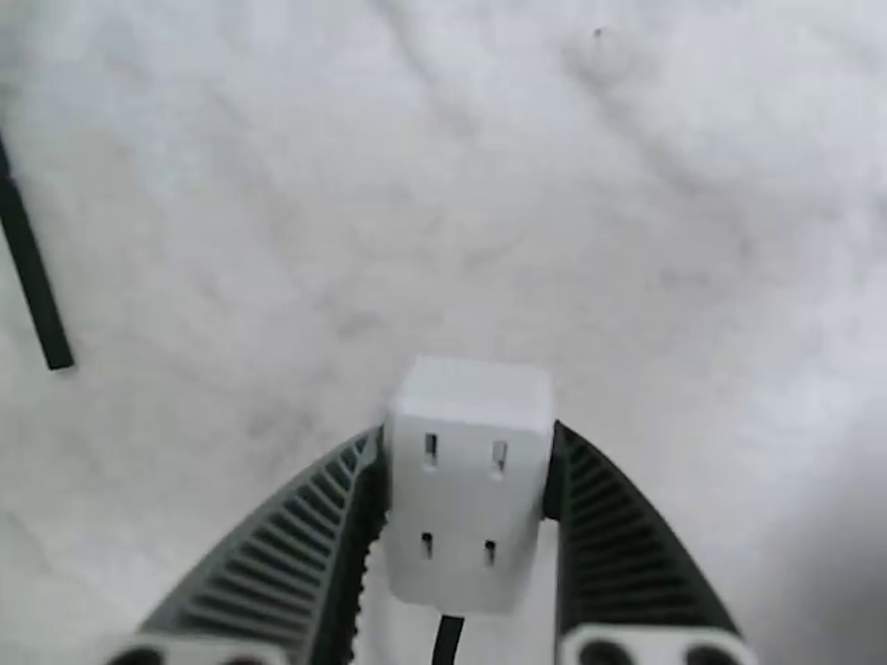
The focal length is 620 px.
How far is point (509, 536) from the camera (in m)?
0.113
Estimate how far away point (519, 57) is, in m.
0.125
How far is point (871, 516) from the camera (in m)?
0.156
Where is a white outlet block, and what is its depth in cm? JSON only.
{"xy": [469, 423], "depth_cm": 10.6}
